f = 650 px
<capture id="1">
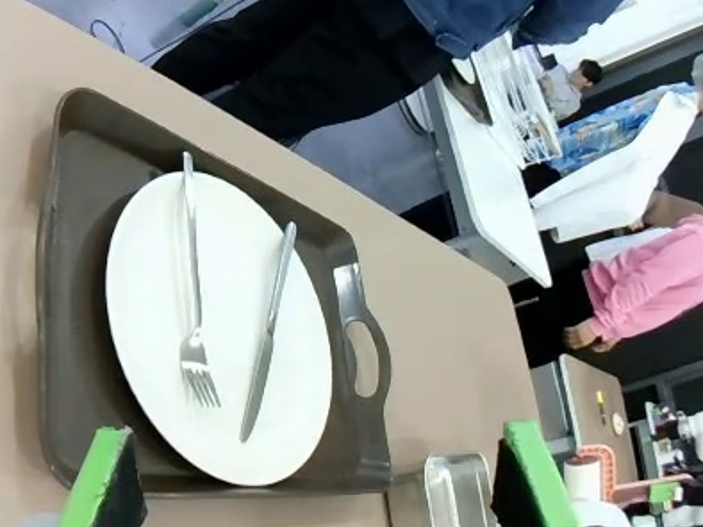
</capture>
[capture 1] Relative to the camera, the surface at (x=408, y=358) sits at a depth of 31.3 inches.
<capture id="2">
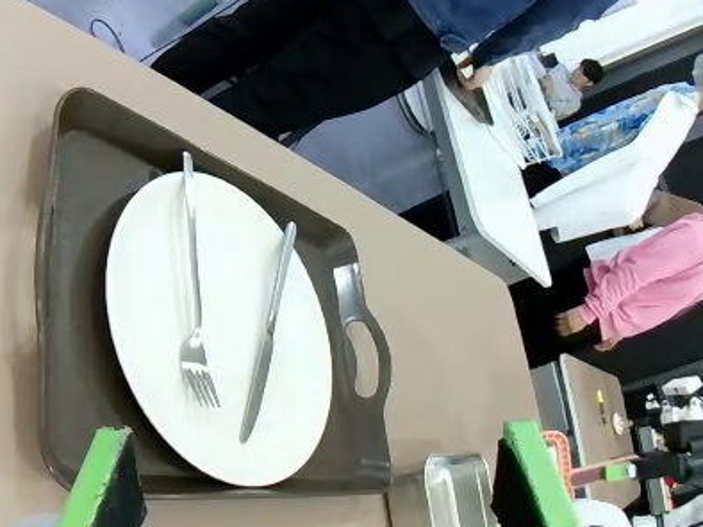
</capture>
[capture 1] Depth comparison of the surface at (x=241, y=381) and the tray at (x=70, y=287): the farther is the surface at (x=241, y=381).
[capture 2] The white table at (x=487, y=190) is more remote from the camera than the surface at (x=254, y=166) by 34.3 inches.
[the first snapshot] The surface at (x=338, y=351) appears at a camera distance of 25.6 inches.
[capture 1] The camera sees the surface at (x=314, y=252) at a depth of 26.5 inches.
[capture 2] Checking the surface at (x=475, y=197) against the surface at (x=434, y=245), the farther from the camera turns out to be the surface at (x=475, y=197).
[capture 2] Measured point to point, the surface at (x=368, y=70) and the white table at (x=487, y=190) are 18.8 inches apart.
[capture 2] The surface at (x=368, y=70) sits 46.2 inches from the camera.
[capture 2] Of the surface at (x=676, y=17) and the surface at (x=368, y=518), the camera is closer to the surface at (x=368, y=518).
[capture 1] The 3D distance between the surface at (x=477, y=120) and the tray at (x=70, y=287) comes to 56.1 inches.
